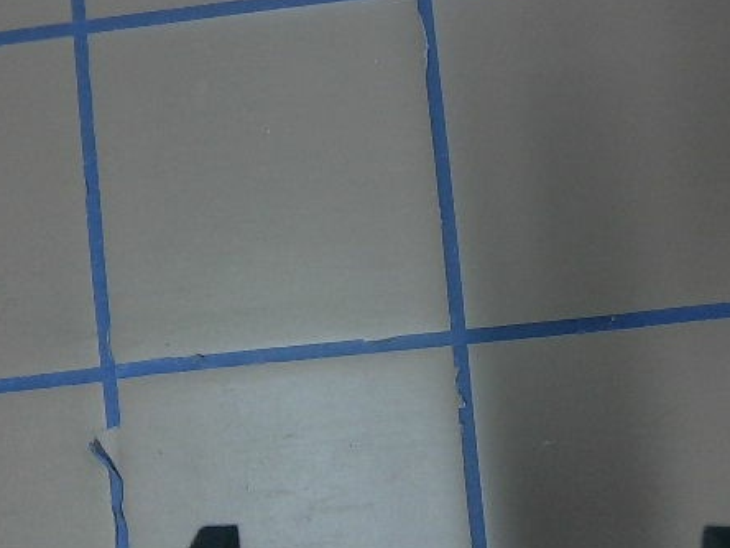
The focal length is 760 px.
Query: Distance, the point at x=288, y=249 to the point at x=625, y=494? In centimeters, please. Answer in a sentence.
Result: The distance from the point at x=288, y=249 to the point at x=625, y=494 is 27.6 centimeters.
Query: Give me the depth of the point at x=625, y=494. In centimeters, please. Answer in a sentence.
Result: The depth of the point at x=625, y=494 is 49.0 centimeters.
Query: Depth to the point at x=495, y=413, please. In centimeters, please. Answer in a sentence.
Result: The point at x=495, y=413 is at a depth of 50.1 centimeters.
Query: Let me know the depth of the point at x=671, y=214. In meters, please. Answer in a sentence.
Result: The point at x=671, y=214 sits 0.489 meters from the camera.
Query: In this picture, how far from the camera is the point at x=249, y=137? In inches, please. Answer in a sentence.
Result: Looking through the camera, the point at x=249, y=137 is about 20.6 inches away.
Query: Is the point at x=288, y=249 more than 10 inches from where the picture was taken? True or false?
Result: True.
